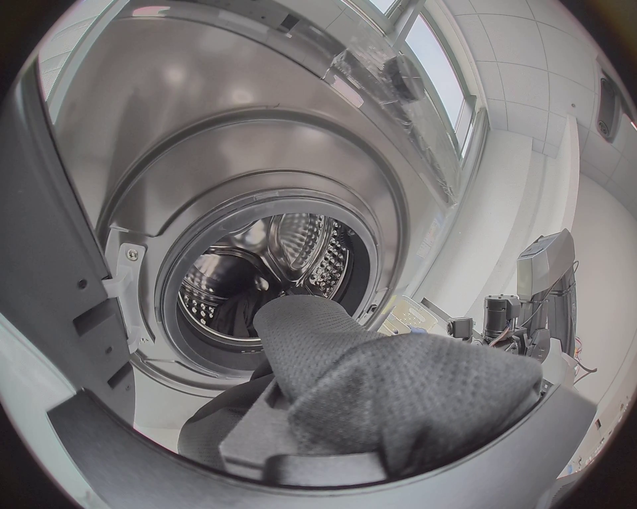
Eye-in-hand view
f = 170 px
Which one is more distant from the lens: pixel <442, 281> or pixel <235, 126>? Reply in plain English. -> Depth comparison of pixel <442, 281> and pixel <235, 126>: the farther is pixel <442, 281>.
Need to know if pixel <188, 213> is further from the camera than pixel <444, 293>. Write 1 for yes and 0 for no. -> 0
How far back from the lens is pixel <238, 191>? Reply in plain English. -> From the lens, pixel <238, 191> is about 0.131m away.
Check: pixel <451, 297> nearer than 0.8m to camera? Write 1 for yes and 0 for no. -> 0
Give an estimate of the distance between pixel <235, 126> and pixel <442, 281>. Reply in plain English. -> The segment joining pixel <235, 126> and pixel <442, 281> has a length of 2.436m.
